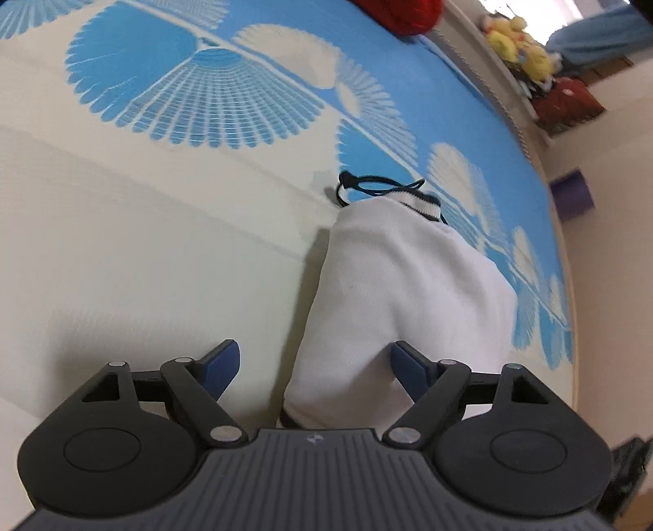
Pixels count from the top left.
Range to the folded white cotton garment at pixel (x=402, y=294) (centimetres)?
Approximately 17 cm
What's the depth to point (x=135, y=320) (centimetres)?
Approximately 15 cm
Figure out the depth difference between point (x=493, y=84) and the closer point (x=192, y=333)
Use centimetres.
Approximately 80 cm
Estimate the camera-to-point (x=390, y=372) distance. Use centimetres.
Approximately 15 cm
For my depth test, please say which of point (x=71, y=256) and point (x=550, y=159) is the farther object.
Point (x=550, y=159)
